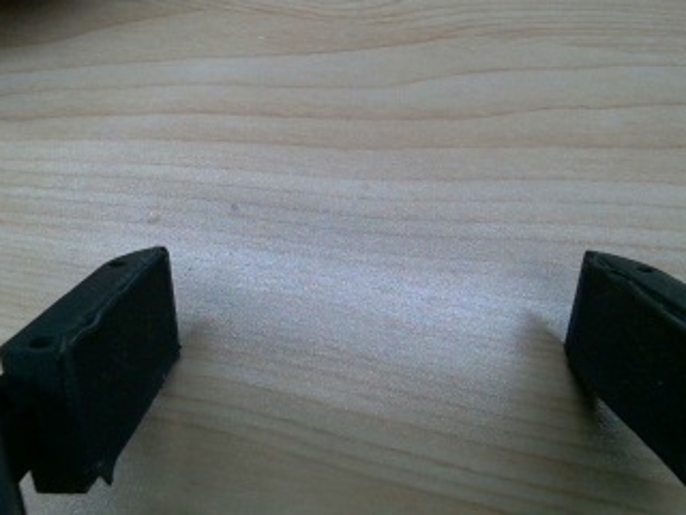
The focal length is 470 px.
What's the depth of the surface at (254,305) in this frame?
The camera's distance to the surface at (254,305) comes out to 4.1 in.
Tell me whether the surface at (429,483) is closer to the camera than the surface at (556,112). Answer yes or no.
Yes
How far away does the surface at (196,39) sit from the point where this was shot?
The surface at (196,39) appears at a camera distance of 5.6 in.
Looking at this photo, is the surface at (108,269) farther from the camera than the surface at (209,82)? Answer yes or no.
No
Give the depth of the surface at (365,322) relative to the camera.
The camera sees the surface at (365,322) at a depth of 4.0 in.
